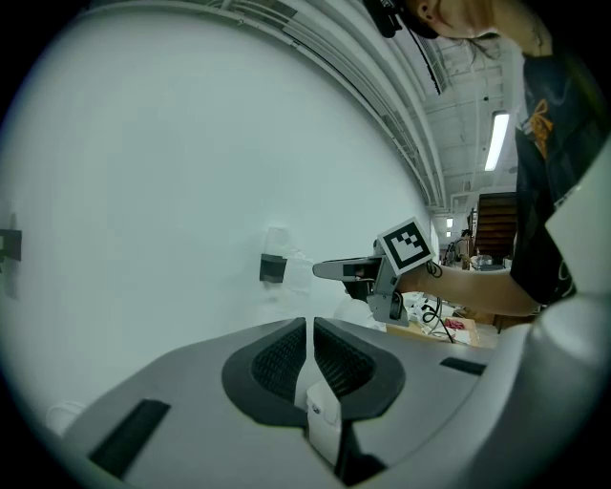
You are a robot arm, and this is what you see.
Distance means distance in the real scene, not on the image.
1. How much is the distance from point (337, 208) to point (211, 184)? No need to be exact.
599 millimetres.
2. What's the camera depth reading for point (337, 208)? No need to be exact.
763 millimetres.
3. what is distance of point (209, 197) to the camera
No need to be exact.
389 millimetres.
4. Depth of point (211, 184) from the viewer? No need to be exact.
390 millimetres.
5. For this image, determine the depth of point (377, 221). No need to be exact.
1073 millimetres.
